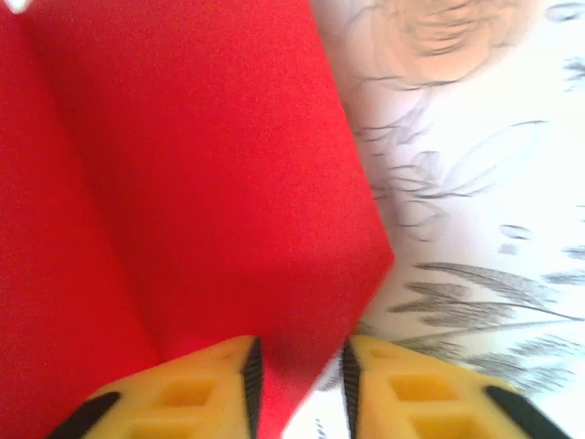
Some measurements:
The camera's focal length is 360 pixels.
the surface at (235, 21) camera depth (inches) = 3
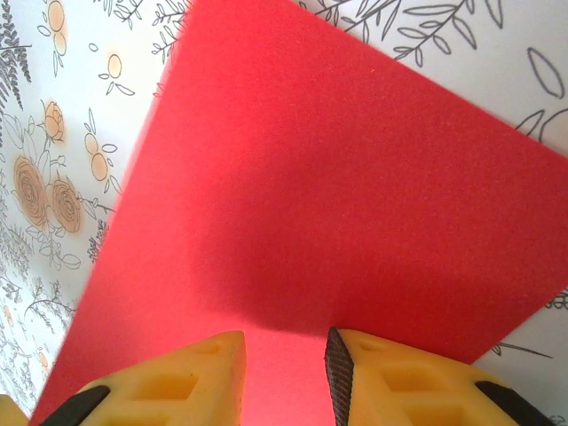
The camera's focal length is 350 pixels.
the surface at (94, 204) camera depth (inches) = 6
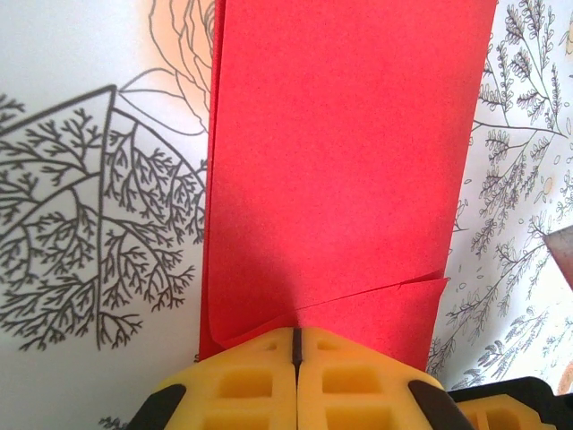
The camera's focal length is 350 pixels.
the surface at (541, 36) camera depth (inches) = 5
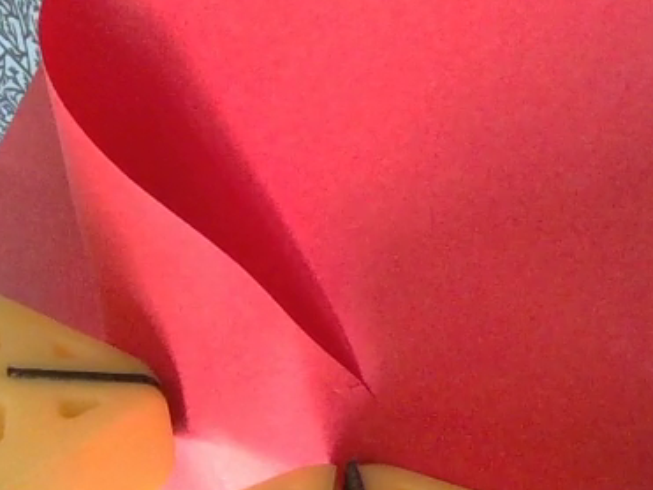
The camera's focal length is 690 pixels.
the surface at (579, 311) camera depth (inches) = 3
